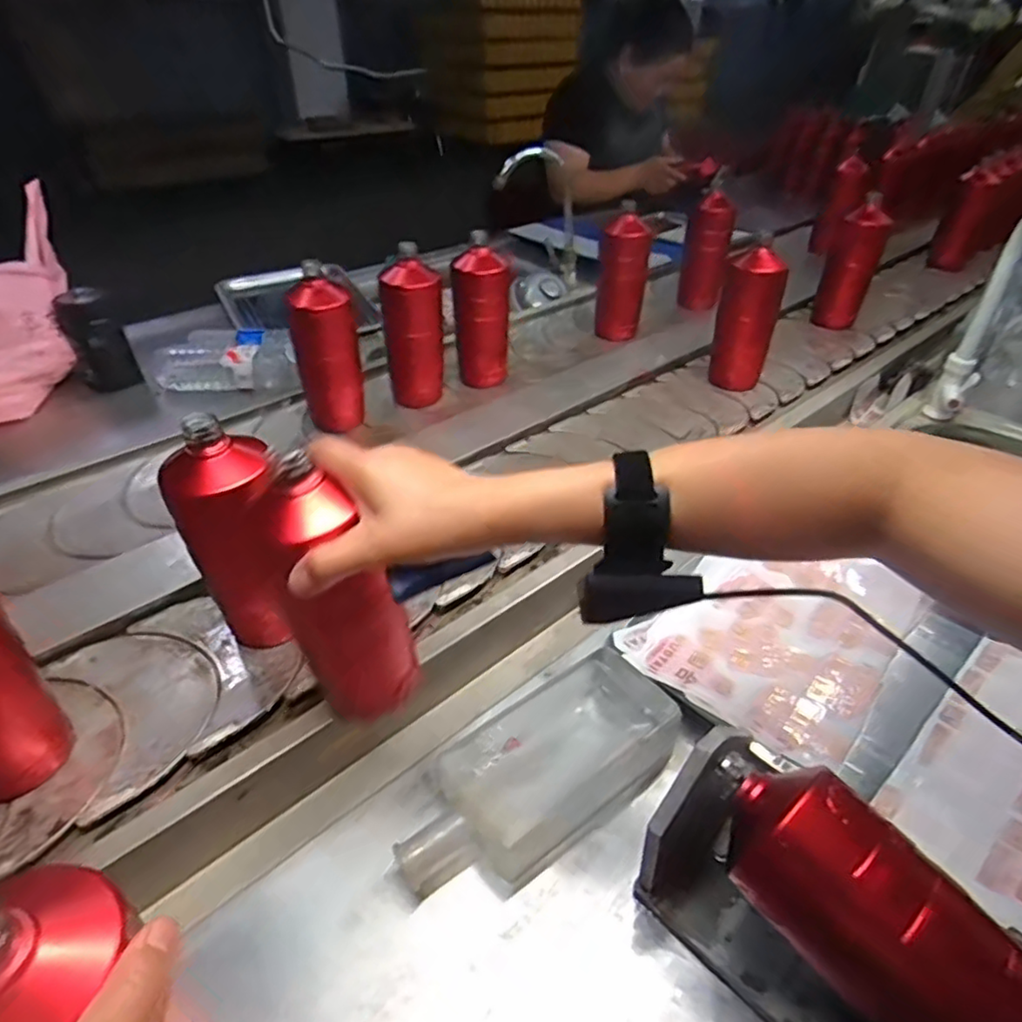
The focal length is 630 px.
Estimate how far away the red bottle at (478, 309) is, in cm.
90.3
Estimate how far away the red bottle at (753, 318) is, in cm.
91.4
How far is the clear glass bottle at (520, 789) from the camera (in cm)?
47.2
